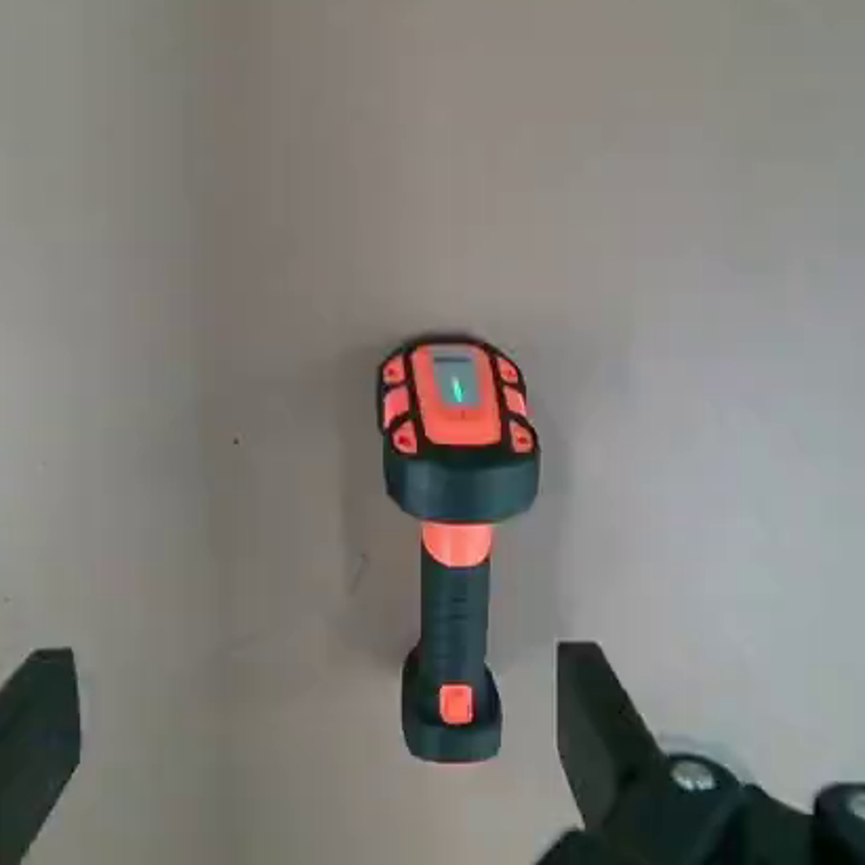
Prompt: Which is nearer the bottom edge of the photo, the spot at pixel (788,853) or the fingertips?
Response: The spot at pixel (788,853)

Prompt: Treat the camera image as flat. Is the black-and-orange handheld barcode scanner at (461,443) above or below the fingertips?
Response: Above

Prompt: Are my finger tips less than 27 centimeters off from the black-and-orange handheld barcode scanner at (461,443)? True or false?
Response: True

